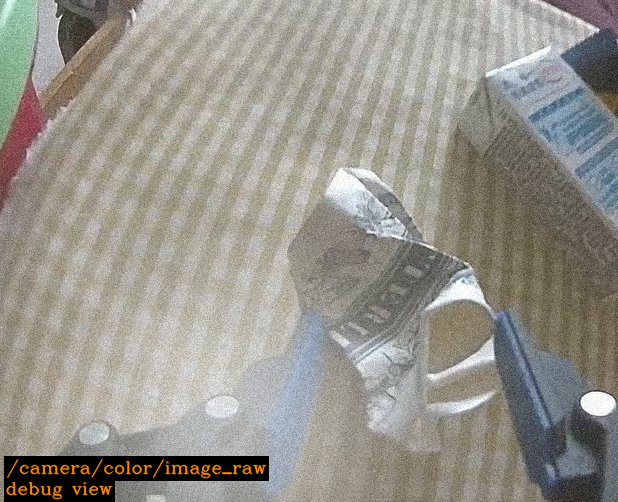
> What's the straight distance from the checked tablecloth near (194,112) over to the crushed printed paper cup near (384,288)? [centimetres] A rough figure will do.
The real-world distance between the checked tablecloth near (194,112) and the crushed printed paper cup near (384,288) is approximately 11 centimeters.
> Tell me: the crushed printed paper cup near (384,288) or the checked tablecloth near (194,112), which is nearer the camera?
Between the crushed printed paper cup near (384,288) and the checked tablecloth near (194,112), the one more in the foreground is the crushed printed paper cup.
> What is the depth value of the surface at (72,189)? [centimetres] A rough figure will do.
The estimated depth of the surface at (72,189) from the camera is 16 centimeters.
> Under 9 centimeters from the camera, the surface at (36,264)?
no
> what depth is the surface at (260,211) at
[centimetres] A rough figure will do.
The camera sees the surface at (260,211) at a depth of 17 centimeters.
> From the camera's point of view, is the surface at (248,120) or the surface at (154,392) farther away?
Between the surface at (154,392) and the surface at (248,120), the greater distance from the camera belongs to the surface at (248,120).
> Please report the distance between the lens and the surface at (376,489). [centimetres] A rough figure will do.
The z-distance from the camera to the surface at (376,489) is 13 centimeters.
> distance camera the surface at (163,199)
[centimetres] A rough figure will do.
The surface at (163,199) has a depth from the camera of 16 centimeters.
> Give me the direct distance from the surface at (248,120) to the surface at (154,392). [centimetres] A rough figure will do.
The surface at (248,120) and the surface at (154,392) are 11 centimeters apart.
